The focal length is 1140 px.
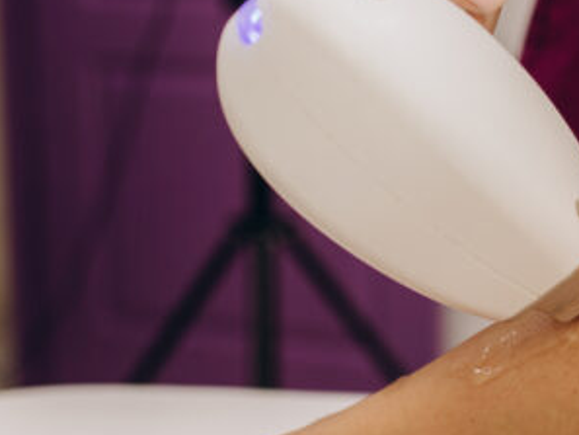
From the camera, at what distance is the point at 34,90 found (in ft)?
7.65

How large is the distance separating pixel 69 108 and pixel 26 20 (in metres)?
0.19

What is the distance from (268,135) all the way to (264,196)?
3.65 feet

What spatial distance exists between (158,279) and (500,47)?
1.86 meters

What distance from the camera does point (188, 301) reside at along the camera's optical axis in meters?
1.60

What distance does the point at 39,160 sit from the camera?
7.72 ft

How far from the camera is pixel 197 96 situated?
2.22 metres

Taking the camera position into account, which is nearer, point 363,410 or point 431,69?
point 431,69

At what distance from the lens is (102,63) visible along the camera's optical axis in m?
2.28

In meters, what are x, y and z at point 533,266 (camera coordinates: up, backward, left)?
(-0.02, -0.46, -0.10)

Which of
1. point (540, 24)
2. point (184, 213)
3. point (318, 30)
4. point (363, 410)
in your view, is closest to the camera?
point (318, 30)

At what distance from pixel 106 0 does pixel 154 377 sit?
730 millimetres

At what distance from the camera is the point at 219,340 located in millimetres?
2281

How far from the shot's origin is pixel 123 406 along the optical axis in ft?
3.04

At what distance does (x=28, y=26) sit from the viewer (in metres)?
2.31

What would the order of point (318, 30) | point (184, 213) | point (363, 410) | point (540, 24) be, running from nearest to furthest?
point (318, 30) → point (363, 410) → point (540, 24) → point (184, 213)

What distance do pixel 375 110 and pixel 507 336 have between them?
182 millimetres

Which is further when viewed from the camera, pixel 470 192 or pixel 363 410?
pixel 363 410

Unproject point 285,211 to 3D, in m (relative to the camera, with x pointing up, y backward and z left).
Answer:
(0.01, -2.06, 0.01)

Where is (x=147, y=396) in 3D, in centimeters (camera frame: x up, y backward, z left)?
(-15, -95, 11)

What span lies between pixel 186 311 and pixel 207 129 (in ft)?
2.24

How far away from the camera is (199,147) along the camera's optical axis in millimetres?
2226
